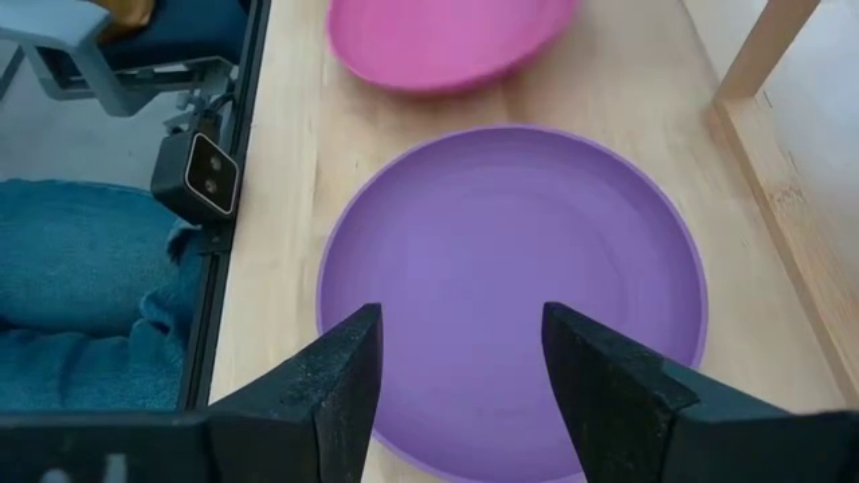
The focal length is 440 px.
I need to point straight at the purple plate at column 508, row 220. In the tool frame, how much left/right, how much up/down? You'd move 0.039 metres right and 0.022 metres down.
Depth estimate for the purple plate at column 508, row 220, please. Depth: 0.260 metres.
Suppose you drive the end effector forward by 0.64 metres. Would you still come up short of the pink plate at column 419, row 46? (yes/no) No
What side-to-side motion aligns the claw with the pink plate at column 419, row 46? Something like 0.015 metres left.
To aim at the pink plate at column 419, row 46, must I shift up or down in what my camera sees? In the picture, up.
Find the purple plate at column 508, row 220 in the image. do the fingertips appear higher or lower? In the image, the fingertips appear lower than the purple plate at column 508, row 220.
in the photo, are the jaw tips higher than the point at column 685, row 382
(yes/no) Yes.
